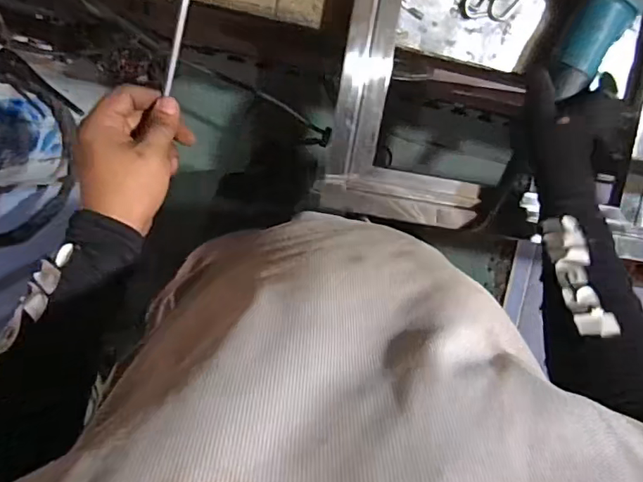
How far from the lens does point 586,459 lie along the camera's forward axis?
219 millimetres

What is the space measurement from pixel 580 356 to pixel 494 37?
369mm

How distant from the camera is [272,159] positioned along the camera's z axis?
1344 mm

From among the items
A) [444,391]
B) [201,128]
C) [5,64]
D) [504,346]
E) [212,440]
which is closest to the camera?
[212,440]

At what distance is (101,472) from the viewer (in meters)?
0.204

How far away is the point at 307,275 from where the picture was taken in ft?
1.082

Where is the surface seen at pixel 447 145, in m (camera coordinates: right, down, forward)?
(0.351, -0.268, 1.363)

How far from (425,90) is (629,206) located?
810 mm

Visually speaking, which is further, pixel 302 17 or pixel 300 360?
pixel 302 17

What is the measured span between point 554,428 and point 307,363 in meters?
0.116

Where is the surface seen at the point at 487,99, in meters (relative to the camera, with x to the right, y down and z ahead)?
(0.424, -0.362, 1.236)

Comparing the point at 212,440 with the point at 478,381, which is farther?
the point at 478,381

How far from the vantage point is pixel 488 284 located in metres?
1.458

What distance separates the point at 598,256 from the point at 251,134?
1.009 meters

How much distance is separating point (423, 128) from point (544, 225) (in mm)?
929

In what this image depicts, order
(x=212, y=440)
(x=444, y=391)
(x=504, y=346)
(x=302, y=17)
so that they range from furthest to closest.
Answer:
(x=302, y=17), (x=504, y=346), (x=444, y=391), (x=212, y=440)

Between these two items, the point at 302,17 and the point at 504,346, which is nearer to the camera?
the point at 504,346

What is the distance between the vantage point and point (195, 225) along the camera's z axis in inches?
27.81

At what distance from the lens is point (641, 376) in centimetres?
41.6

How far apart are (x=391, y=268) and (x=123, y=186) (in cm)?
22.6

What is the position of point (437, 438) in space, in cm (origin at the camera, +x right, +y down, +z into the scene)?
(4.8, 8.0, 21.4)

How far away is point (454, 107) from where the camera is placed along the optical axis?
130.0cm

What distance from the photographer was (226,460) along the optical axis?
0.206 meters
